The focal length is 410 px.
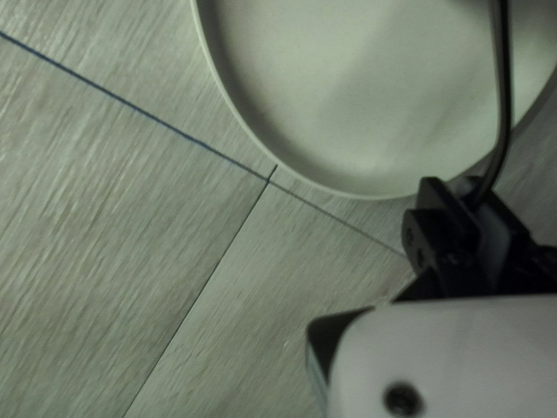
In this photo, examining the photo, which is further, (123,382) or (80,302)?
(123,382)

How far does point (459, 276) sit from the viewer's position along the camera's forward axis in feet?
0.36

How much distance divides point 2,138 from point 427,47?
0.24 m

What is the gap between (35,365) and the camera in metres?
0.24

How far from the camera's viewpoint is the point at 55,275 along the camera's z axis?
0.744 ft

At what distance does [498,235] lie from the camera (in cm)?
12.4

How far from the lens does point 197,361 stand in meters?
0.28

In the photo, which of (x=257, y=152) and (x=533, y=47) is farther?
(x=533, y=47)

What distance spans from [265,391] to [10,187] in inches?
8.92

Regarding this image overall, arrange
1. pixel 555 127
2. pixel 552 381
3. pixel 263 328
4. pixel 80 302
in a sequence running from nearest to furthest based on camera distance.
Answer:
1. pixel 552 381
2. pixel 80 302
3. pixel 263 328
4. pixel 555 127

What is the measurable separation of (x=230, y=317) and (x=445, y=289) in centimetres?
19.8

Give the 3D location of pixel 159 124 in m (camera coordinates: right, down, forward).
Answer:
(-0.062, -0.044, 0.219)

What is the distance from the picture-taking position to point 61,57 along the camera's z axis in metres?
0.19

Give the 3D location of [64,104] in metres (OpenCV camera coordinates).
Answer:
(-0.101, -0.050, 0.199)

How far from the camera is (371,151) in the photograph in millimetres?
271

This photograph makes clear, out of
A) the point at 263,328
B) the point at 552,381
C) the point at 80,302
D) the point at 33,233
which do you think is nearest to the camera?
the point at 552,381

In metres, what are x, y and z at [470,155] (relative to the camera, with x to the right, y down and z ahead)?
(0.131, -0.037, 0.283)

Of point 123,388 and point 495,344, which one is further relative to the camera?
point 123,388

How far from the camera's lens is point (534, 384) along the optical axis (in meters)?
0.07

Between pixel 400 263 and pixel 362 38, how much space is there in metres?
0.17

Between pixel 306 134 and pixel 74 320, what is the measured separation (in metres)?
0.17

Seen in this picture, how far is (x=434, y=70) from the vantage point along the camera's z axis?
0.875 feet

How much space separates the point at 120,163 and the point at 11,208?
0.181 ft
